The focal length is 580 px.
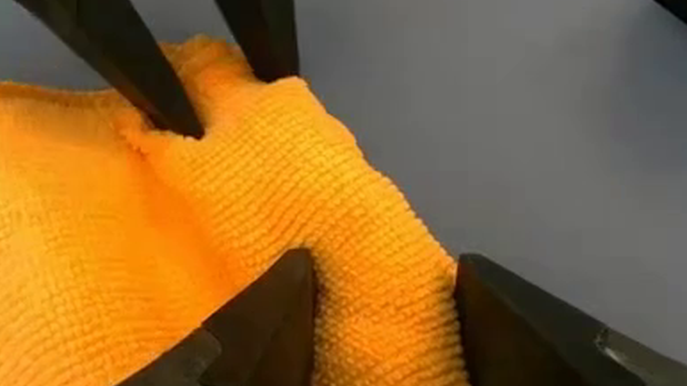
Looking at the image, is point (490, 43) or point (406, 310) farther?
point (490, 43)

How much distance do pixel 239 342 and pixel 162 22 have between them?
0.122m

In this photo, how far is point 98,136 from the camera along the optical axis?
0.143 m

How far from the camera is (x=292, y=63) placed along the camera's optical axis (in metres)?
0.136

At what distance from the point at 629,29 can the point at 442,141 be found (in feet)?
0.229

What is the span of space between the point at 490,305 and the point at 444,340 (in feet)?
0.070

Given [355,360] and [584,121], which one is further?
[584,121]

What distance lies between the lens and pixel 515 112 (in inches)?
5.80

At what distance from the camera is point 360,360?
0.346 ft

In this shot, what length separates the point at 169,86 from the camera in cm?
12.8

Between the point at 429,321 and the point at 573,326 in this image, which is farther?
the point at 429,321

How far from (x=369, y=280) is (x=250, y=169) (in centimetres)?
3.6

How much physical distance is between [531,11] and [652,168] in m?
0.056

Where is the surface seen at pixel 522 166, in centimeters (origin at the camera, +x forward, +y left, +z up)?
(14.0, -4.3, 0.6)

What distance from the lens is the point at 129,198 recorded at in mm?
135

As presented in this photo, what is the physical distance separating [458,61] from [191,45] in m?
0.070

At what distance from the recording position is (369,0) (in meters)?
0.163

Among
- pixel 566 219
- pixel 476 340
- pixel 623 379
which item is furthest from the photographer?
pixel 566 219

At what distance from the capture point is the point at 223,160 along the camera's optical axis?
12.8cm

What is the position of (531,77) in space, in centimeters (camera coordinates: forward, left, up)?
(15.4, -5.0, 3.1)

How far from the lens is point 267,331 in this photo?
0.244 feet

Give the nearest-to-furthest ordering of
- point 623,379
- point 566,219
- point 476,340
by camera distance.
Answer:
point 623,379 → point 476,340 → point 566,219

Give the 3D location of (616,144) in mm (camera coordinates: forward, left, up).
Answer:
(145, -68, 12)
